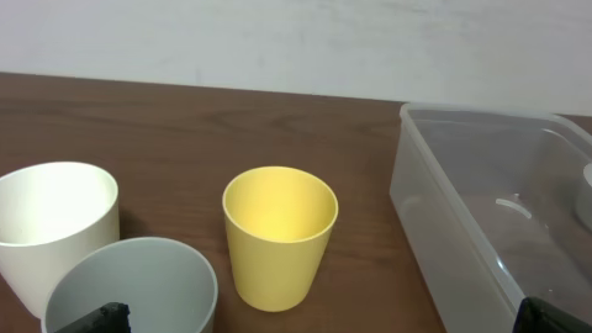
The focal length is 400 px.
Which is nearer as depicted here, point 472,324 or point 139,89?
point 472,324

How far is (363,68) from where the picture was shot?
0.595 metres

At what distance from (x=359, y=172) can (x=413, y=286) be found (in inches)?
6.44

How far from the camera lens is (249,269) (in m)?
0.260

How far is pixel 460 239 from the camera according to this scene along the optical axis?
0.823 feet

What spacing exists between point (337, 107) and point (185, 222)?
0.313 metres

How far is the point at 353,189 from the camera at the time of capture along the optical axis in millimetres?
426

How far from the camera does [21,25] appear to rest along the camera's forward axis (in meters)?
0.542

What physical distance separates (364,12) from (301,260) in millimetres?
413

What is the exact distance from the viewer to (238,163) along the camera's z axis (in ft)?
1.455

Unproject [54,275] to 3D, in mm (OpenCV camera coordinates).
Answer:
(-137, 62, 232)

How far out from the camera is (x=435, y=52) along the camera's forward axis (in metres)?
0.587

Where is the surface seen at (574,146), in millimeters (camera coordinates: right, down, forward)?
(263, -19, 364)

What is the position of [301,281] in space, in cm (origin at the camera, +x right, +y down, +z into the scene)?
(0.4, 8.0, 27.4)

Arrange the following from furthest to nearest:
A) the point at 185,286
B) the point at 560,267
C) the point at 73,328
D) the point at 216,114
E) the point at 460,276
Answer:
the point at 216,114 → the point at 560,267 → the point at 460,276 → the point at 185,286 → the point at 73,328

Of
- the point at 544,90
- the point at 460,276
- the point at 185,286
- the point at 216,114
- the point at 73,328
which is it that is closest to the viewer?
the point at 73,328

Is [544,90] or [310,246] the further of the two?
[544,90]

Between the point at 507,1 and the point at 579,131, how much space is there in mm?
271

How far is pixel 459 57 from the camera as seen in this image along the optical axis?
59.2 centimetres

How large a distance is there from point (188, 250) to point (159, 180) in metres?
0.205

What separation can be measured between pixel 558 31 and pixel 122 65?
0.633 metres

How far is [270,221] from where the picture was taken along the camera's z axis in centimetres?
30.8

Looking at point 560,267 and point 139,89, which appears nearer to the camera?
point 560,267
